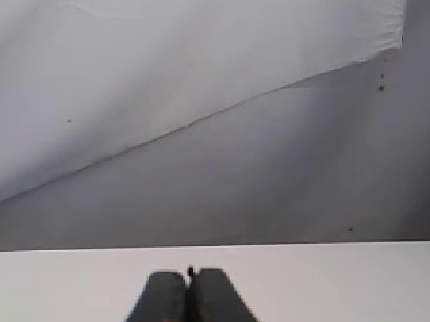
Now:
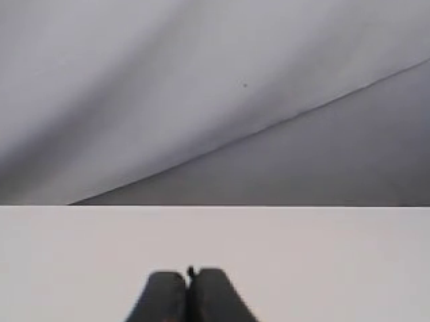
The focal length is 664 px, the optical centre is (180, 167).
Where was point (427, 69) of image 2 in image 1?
[244, 110]
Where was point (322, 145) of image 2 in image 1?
[146, 182]
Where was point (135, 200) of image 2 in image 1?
out of view
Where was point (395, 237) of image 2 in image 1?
hidden
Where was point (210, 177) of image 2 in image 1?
[31, 216]
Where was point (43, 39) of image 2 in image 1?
out of view
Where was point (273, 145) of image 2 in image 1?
[98, 182]
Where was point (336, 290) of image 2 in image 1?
out of view
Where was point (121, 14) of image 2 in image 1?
out of view
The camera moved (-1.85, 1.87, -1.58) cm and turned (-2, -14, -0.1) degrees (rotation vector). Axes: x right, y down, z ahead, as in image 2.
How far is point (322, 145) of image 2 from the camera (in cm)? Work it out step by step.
In image 1: (146, 182)
Lens distortion: small
Without the rotation = (146, 182) rotated by (2, 14, 0.1) degrees = (310, 159)
Disparity in y = 159 - 145 = 14 px
Pixels from centre = 159 - 167 = -8 px
Depth = (focal length · move down - pixels from centre · move ahead) / disparity = (664 · 1.87 - (-8) · (-1.58)) / 14 = (1241.68 - 12.64) / 14 = 1229.04 / 14 = 87.8 cm
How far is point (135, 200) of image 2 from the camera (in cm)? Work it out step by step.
In image 1: out of view, so can't triangulate
Depth by eye ≈ 88.3 cm
